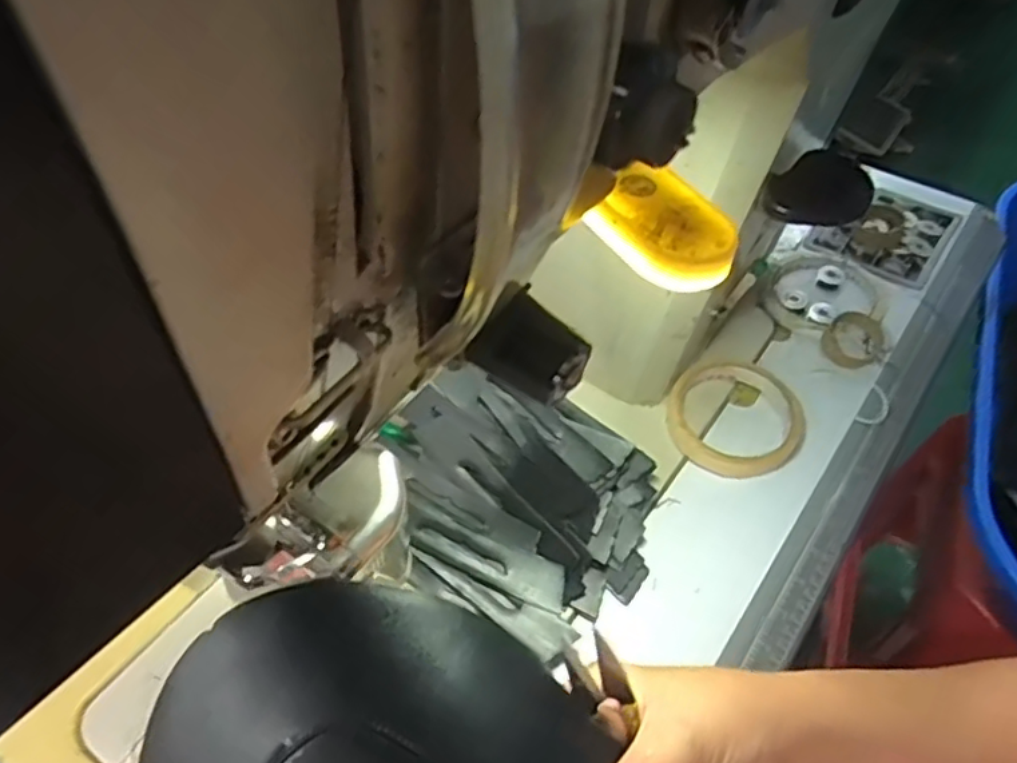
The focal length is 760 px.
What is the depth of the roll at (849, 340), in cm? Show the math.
Edges: (820, 340), (886, 340)
Physical span ~ 4.7 cm
Span in the image = 886 - 820 = 66 px
Depth = focal length * physical span / span in the image = 760 * 4.7 / 66 = 54.1 cm
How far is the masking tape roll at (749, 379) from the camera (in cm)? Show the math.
Edges: (665, 420), (806, 420)
Physical span ~ 9.5 cm
Span in the image = 806 - 665 = 141 px
Depth = focal length * physical span / span in the image = 760 * 9.5 / 141 = 51.2 cm
